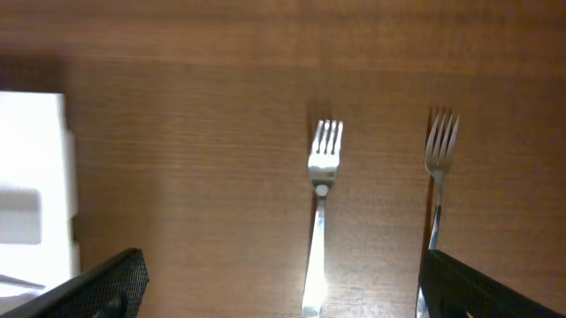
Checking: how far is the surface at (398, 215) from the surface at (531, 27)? Around 0.20 metres, point to point.
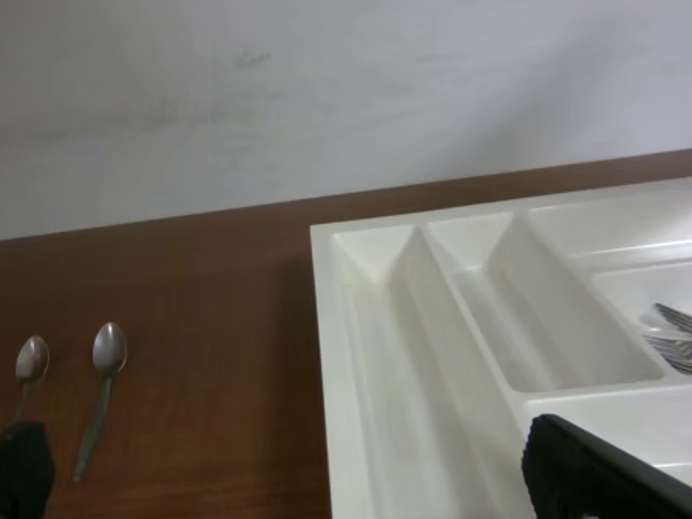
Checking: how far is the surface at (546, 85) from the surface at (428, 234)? Around 0.29 metres, point to point.
